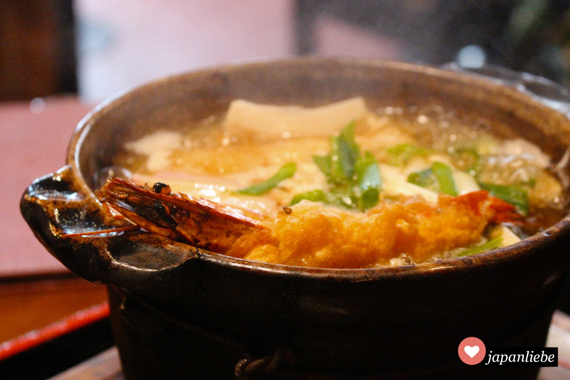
I want to know how far the green vegetable piece seen at (271, 181) is from the camera.

~253 mm

Along the camera's optical axis, how much farther is point (169, 138) than the donabe pot handle seen at (102, 249)?

~108 mm

What is the true 3D distance from the green vegetable piece seen at (271, 181) to the donabe pot handle seen at (102, 249)?

~82 mm

The fried tempura batter seen at (367, 232) — depth?

~203 mm

Distance from the fried tempura batter seen at (367, 232) to point (337, 246)?

~10 mm

Depth to point (58, 244), please.

~191 mm

is the camera less than 400 mm away from point (475, 280)

yes

How far does point (337, 246) lie from the point of view of this shot?

~200 mm

